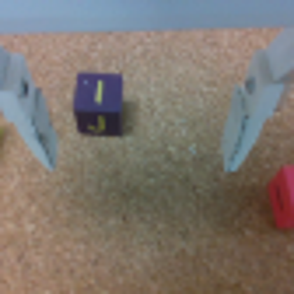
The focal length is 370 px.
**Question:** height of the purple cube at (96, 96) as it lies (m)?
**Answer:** Its top is 0.038m up.

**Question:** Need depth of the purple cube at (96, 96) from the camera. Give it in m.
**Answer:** It's roughly 0.268m from the lens.

